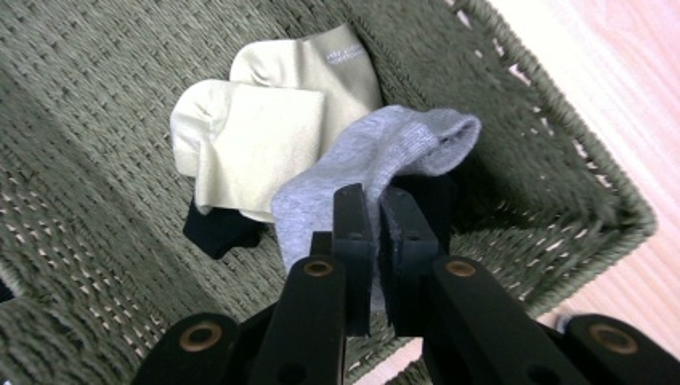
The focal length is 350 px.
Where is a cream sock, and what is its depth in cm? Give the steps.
Location: (244, 127)
Endpoints: (235, 208), (250, 85)
Span in the image = sqrt((250 - 235)^2 + (208 - 85)^2) = 124 px
True span ≈ 7.8 cm
Depth = focal length * true span / span in the image = 350 * 7.8 / 124 = 22.0 cm
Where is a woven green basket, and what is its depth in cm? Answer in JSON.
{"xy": [106, 276], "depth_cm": 24.7}
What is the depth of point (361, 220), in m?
0.090
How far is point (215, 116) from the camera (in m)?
0.230
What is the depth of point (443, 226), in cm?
19.3
